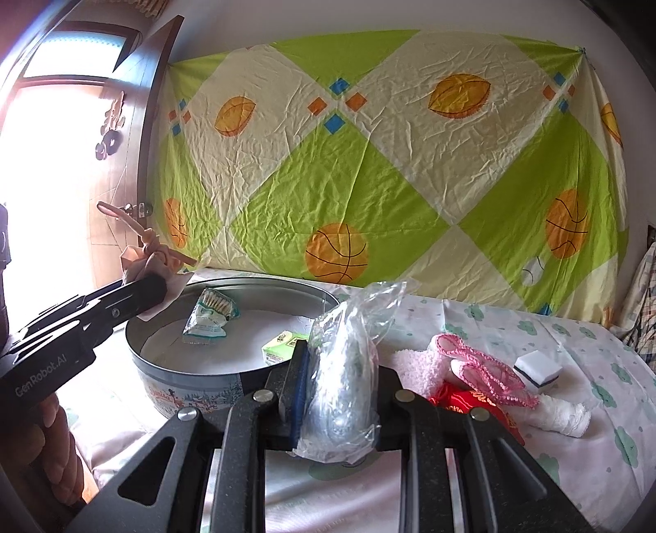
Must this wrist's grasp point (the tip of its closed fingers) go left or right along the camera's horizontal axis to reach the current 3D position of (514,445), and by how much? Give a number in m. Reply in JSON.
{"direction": "right", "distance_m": 0.052}

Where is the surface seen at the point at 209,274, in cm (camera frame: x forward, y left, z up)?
(67.7, 35.5, 2.4)

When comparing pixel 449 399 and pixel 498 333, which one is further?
pixel 498 333

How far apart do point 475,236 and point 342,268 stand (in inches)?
12.03

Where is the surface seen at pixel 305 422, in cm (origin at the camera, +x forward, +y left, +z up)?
(8.4, 1.0, -5.3)

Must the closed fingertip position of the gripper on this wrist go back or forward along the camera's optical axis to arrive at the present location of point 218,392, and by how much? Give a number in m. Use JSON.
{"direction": "forward", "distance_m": 0.034}

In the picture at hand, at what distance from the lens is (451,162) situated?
420 millimetres

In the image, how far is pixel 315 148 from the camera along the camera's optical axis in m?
0.50

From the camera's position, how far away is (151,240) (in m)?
0.12

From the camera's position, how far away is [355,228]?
1.726 feet

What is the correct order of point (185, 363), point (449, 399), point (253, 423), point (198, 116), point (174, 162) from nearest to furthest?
point (253, 423) → point (449, 399) → point (185, 363) → point (198, 116) → point (174, 162)

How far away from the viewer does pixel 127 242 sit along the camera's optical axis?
2.426 ft

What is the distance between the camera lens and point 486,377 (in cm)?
17.2

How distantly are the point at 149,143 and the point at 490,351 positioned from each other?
1153 millimetres

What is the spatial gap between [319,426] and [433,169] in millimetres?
497

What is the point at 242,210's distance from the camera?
1.986 ft

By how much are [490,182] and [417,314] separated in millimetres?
310

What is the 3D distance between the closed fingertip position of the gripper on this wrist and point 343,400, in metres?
0.05

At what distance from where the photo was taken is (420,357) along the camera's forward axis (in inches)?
8.90

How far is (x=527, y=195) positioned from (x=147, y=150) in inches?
45.89

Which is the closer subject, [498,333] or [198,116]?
[498,333]

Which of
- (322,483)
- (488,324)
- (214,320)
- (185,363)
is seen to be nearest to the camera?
(322,483)

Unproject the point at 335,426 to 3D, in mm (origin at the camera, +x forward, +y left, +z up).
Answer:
(78, -2, -50)

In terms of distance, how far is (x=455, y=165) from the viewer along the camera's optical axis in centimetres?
42.0

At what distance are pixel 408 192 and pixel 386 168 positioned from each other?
0.07 meters

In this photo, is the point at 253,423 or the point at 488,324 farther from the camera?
the point at 488,324

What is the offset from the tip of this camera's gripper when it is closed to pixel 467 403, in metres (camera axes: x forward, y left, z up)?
(0.032, -0.107, -0.060)
